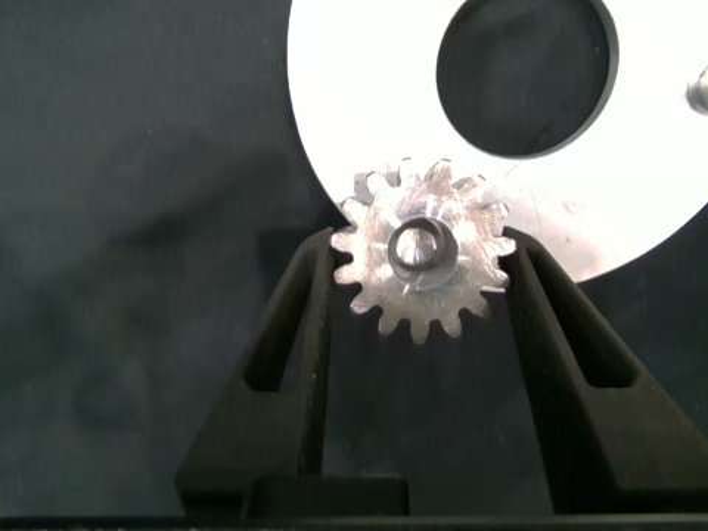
The point at (577, 356) is at a depth of 3.5 in.
From the camera's viewpoint, the closer of the point at (170, 494) and the point at (329, 304) is the point at (329, 304).
Measured from the camera, the point at (161, 449) is 8.2 in away.
Between the point at (282, 74) and the point at (301, 435), the more distant from the lens is the point at (282, 74).
distance from the point at (329, 304) to the point at (301, 435) is roughly 1.5 in
